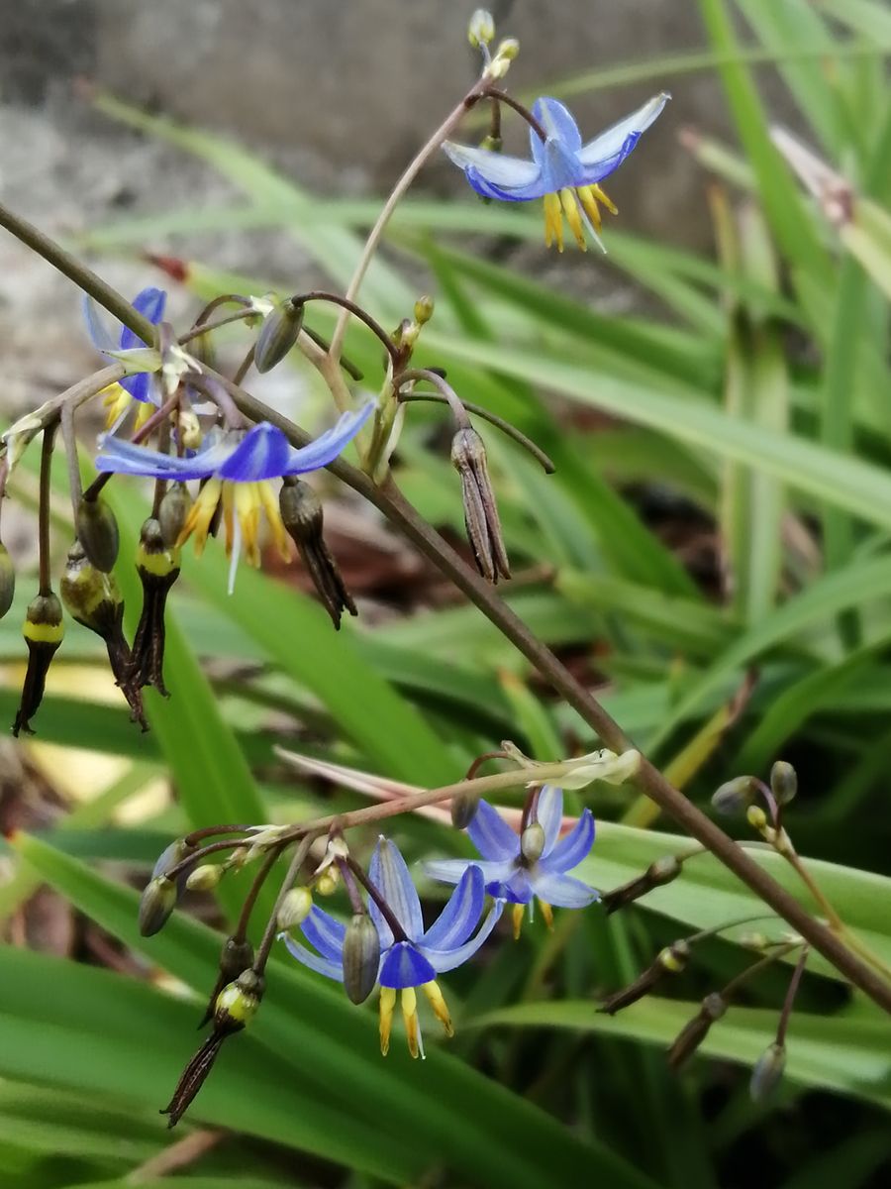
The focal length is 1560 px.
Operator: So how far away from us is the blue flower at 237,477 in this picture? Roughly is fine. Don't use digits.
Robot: nine centimetres
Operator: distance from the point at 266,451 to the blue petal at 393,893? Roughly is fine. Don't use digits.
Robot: three centimetres
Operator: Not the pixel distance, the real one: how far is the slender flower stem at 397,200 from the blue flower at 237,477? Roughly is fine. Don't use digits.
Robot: three centimetres
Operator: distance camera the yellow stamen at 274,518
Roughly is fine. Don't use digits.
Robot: ten centimetres
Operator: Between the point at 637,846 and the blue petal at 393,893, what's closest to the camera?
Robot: the blue petal at 393,893
